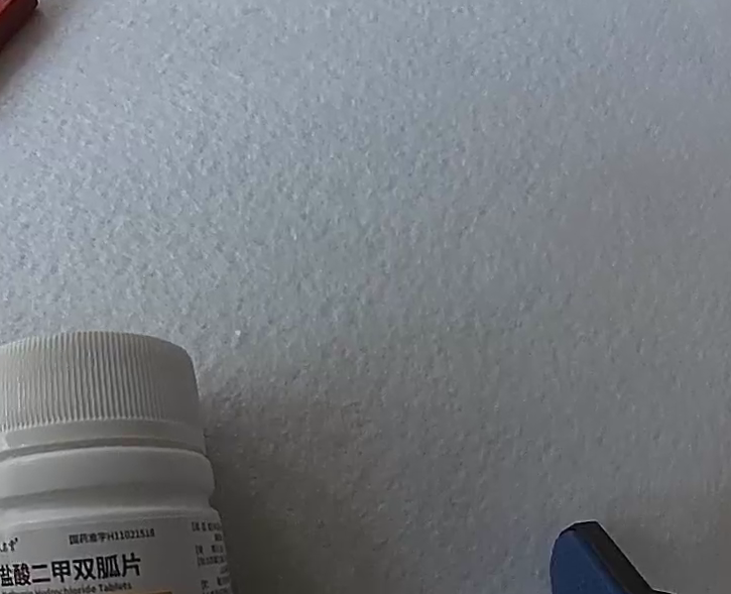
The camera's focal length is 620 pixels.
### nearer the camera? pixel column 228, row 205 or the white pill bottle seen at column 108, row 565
The white pill bottle seen at column 108, row 565

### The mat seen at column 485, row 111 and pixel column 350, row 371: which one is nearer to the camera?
Pixel column 350, row 371

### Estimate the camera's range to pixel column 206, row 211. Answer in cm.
13.4cm

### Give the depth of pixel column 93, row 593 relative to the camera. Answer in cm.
6.7cm

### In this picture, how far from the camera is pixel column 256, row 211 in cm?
13.5cm

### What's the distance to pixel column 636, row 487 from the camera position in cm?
12.0cm

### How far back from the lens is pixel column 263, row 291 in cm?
12.8cm

